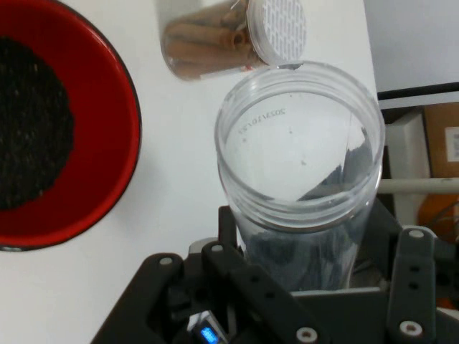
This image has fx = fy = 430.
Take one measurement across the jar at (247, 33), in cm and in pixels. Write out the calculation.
Actual size: about 13.2 cm
Edge pixels: (162, 48), (305, 24)
Apparent size = sqrt((305 - 162)^2 + (48 - 24)^2) = 145 px
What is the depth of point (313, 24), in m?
0.623
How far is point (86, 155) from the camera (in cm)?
32.1
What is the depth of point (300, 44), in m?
0.370
